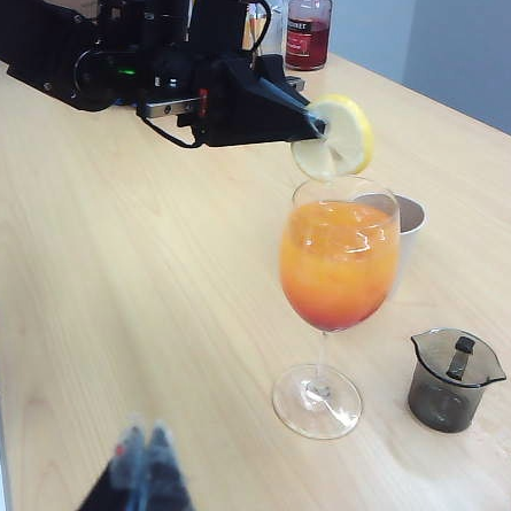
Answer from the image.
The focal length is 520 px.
Input: Where does the lemon slice sit, left or right, with respect to the gripper? Answer in JSON.
Output: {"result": "right"}
